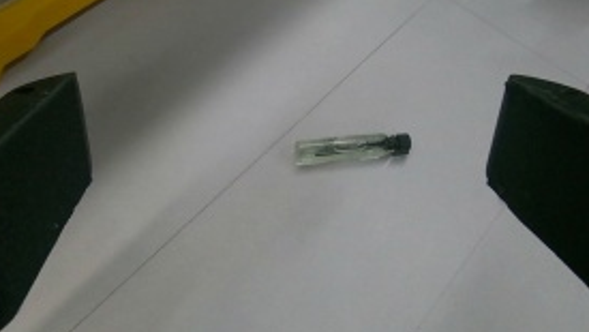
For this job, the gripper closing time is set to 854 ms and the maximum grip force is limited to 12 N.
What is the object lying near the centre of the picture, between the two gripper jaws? A small glass vial
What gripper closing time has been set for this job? 854 ms
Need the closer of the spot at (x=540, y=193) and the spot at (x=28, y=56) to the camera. the spot at (x=540, y=193)
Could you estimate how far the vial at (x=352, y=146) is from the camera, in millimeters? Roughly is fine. 210 millimetres
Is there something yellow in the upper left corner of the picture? Yes, a yellow object is partly visible in the upper left corner.
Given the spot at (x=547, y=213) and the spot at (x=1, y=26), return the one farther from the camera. the spot at (x=1, y=26)
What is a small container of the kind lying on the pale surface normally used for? It is normally used for holding a small quantity of liquid.
